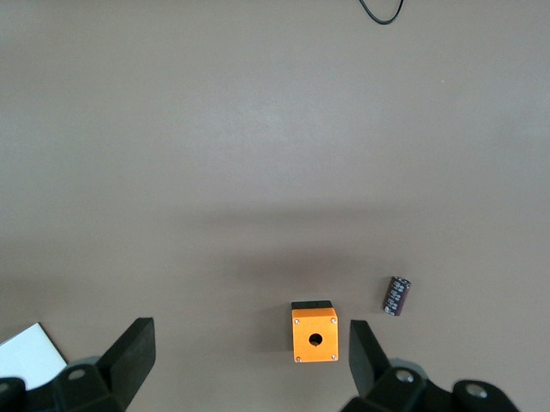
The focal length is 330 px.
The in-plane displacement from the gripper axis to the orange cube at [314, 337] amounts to 7.6 centimeters to the right and 19.7 centimeters down.
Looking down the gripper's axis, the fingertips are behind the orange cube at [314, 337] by 35.9 centimeters.
